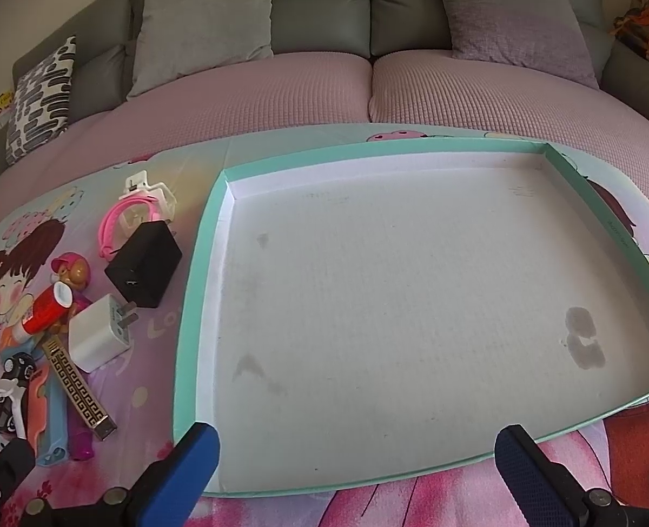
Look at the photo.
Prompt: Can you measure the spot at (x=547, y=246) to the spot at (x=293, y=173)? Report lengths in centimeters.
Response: about 20.1 cm

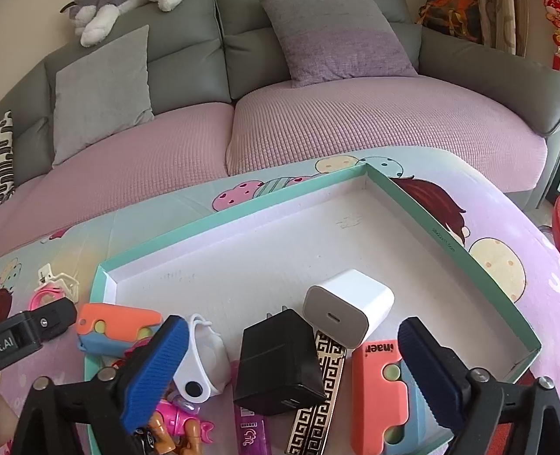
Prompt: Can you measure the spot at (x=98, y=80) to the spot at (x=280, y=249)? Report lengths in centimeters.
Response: about 84.6 cm

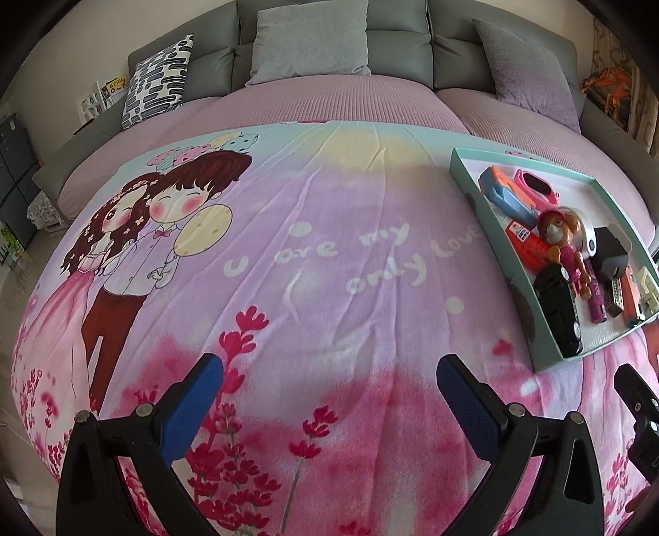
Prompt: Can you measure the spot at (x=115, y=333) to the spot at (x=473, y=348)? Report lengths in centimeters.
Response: about 27.6 cm

